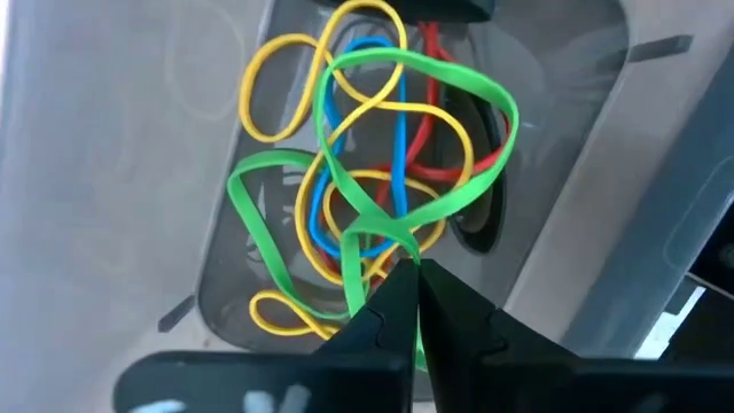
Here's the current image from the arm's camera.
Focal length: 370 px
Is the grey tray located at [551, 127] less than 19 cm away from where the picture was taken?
yes
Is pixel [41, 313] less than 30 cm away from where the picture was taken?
yes
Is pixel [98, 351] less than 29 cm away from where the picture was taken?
yes
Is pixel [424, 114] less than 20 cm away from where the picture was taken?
yes
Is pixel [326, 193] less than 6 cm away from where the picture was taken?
no
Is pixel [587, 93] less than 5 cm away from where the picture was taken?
no
